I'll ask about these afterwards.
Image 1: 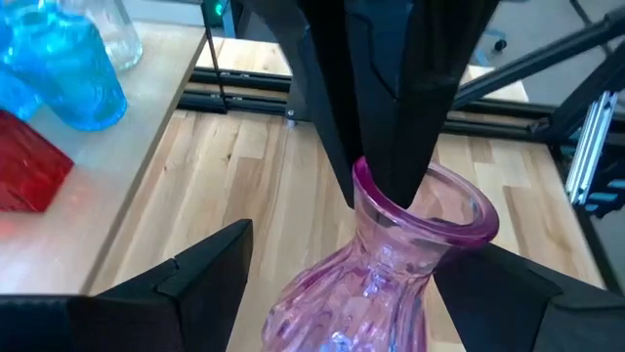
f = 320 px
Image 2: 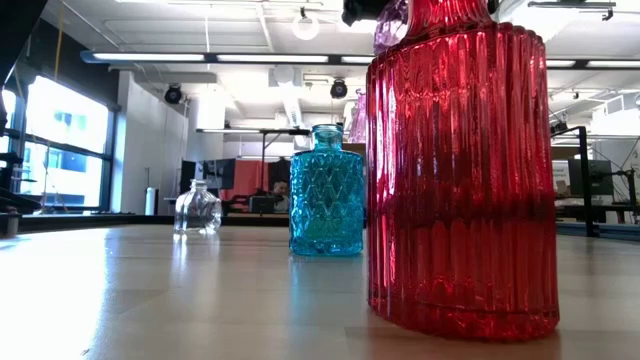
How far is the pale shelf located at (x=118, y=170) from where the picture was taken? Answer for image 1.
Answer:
26.8 centimeters.
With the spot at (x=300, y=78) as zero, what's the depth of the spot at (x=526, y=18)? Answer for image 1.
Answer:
226.0 centimeters.
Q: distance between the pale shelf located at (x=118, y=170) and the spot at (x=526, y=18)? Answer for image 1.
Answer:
297.0 centimeters.
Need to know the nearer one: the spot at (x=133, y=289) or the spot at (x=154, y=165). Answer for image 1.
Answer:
The spot at (x=133, y=289).
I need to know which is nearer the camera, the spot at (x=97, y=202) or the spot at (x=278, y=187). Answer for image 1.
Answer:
The spot at (x=97, y=202).
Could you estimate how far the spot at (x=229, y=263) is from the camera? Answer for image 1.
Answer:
8.3 centimeters.
